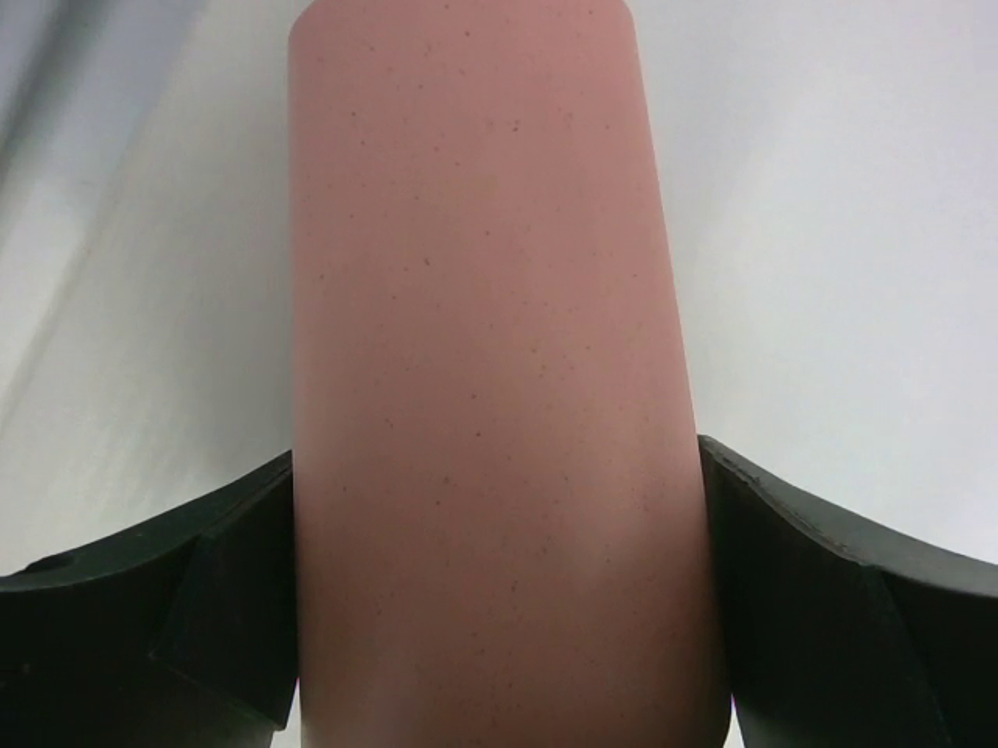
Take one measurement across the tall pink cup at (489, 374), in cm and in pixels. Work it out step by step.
Physical size: about 6.8 cm
Endpoints: (294, 381), (685, 368)
Size in pixels = sqrt((685 - 294)^2 + (381 - 368)^2) = 391 px
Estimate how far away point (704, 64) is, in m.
0.14
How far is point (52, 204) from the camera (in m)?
0.12
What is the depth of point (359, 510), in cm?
9.2
